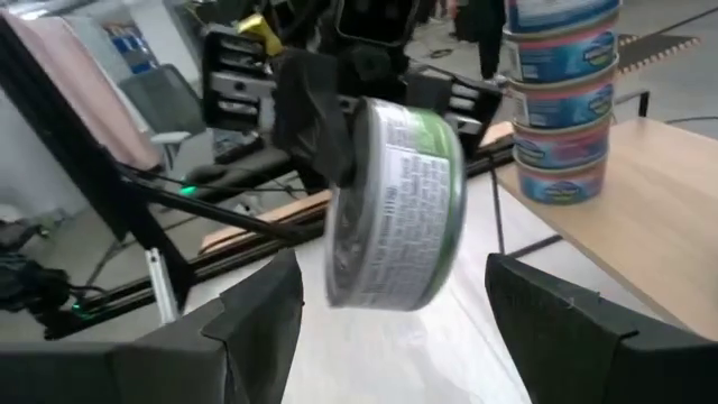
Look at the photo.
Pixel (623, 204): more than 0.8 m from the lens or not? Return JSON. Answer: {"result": false}
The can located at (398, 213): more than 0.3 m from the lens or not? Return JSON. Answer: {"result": false}
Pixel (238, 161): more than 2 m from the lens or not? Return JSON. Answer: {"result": false}
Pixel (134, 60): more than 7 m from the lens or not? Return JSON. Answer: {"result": false}
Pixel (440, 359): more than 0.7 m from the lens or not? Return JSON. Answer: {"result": false}
